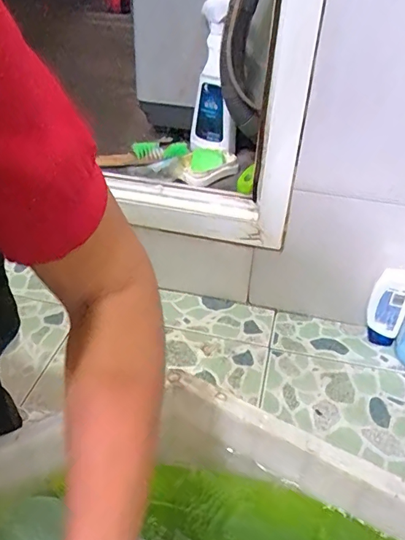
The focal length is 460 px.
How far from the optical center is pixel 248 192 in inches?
28.63

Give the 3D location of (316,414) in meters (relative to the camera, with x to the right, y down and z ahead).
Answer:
(0.150, 0.189, 0.595)

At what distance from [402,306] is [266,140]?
11.83 inches

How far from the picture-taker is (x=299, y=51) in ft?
1.774

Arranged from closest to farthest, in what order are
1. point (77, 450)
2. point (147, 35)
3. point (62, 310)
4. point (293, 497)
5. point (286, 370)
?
1. point (77, 450)
2. point (293, 497)
3. point (286, 370)
4. point (62, 310)
5. point (147, 35)

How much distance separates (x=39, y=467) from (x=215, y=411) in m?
0.175

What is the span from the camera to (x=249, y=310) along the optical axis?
2.480 feet

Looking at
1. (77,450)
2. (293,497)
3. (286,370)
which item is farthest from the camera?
(286,370)

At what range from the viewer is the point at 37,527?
1.317 ft

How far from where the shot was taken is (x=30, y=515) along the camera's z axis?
40.8cm

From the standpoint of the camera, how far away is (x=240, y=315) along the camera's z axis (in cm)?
74.7

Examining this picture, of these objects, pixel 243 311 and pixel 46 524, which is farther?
pixel 243 311

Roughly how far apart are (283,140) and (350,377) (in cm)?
34.1

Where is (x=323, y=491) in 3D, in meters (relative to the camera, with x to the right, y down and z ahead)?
(0.113, 0.207, 0.423)

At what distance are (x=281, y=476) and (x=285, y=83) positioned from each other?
1.476 feet

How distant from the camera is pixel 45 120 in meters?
0.241

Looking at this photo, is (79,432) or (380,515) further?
(380,515)

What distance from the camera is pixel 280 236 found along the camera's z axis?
26.66 inches

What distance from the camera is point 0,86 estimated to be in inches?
9.15

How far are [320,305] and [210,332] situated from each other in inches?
7.92

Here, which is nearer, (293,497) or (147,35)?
(293,497)

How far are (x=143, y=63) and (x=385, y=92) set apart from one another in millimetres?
454

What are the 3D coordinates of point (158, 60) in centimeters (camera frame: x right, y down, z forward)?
(-8.1, -38.7, 84.5)
